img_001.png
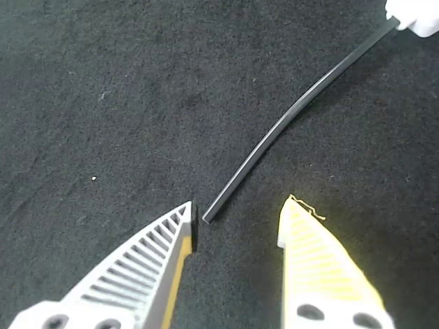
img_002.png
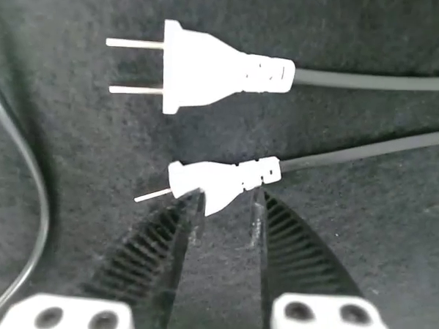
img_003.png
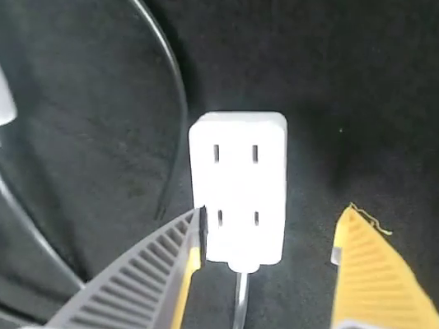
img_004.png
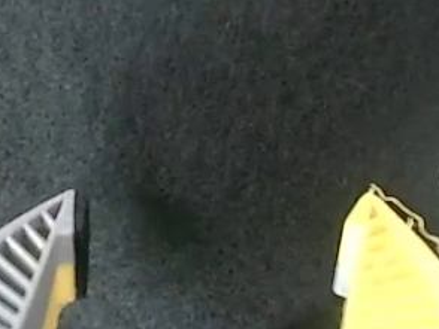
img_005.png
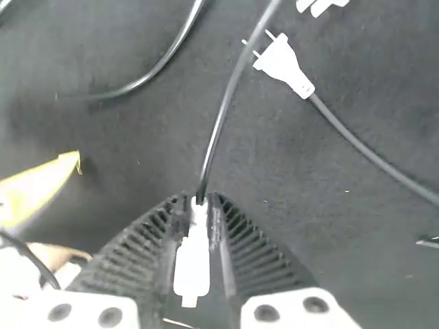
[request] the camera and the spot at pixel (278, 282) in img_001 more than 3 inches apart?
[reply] yes
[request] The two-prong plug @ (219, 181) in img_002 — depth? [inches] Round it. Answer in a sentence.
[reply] The z-distance from the camera to the two-prong plug @ (219, 181) in img_002 is 5 inches.
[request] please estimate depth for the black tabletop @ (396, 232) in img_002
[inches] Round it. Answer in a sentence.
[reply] The distance from the camera to the black tabletop @ (396, 232) in img_002 is 6 inches.
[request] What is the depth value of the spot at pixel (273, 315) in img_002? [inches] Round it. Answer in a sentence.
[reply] The z-distance from the camera to the spot at pixel (273, 315) in img_002 is 3 inches.
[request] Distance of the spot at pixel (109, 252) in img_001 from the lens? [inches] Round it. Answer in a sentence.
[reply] The spot at pixel (109, 252) in img_001 is at a depth of 7 inches.
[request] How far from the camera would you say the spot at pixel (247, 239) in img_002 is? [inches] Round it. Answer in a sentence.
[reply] The spot at pixel (247, 239) in img_002 has a depth from the camera of 5 inches.
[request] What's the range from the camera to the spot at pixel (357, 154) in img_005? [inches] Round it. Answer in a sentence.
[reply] Along the camera's viewing axis, the spot at pixel (357, 154) in img_005 is 8 inches out.
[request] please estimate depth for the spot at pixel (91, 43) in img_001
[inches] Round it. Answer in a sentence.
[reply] Along the camera's viewing axis, the spot at pixel (91, 43) in img_001 is 8 inches out.
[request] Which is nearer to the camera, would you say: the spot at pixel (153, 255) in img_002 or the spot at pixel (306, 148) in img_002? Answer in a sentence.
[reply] Of the spot at pixel (306, 148) in img_002 and the spot at pixel (153, 255) in img_002, the one nearer the lens is the spot at pixel (153, 255) in img_002.
